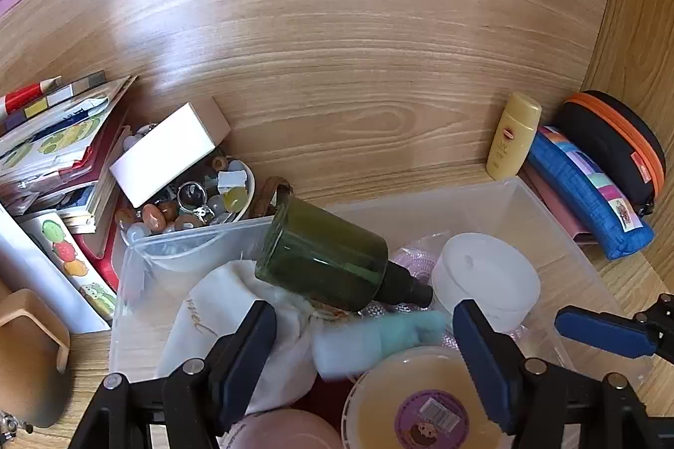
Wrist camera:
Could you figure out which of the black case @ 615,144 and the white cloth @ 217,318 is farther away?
black case
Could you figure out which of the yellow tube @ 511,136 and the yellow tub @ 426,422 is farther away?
yellow tube
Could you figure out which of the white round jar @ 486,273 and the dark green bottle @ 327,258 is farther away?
white round jar
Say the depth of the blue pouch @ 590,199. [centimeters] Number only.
23.1
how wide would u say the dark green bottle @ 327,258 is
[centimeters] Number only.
3.8
